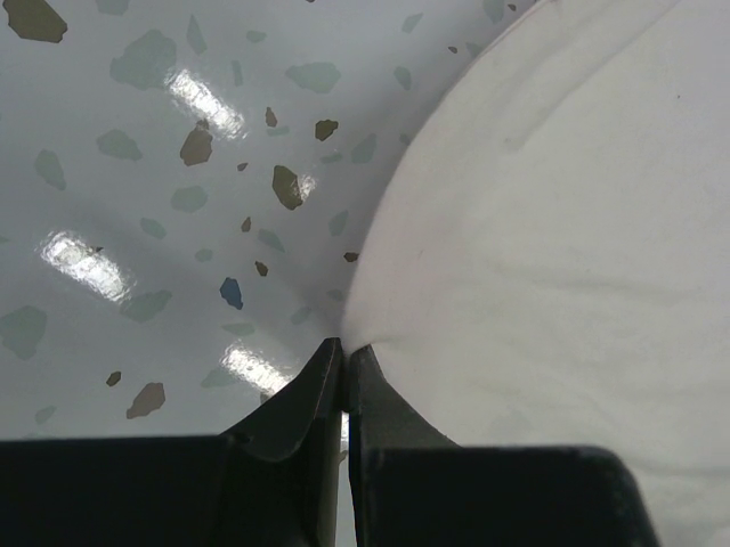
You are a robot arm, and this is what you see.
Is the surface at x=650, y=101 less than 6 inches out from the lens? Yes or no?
No.
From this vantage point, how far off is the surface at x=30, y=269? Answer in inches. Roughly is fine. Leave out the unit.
7
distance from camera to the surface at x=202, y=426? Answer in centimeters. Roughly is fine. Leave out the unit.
21
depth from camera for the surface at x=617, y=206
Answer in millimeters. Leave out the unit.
275
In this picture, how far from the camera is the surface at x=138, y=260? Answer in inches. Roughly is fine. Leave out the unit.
8
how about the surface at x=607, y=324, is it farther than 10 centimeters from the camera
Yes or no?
Yes.
